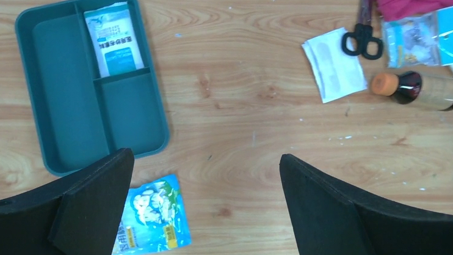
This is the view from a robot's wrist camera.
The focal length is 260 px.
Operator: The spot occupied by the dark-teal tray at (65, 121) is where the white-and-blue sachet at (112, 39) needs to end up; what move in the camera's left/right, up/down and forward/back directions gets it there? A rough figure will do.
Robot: left 2 inches, down 4 inches and back 0 inches
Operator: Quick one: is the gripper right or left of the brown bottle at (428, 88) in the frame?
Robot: left
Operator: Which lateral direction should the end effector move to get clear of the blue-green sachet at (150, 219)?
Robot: right
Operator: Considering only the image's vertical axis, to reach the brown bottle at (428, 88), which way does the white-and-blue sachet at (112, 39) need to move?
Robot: down
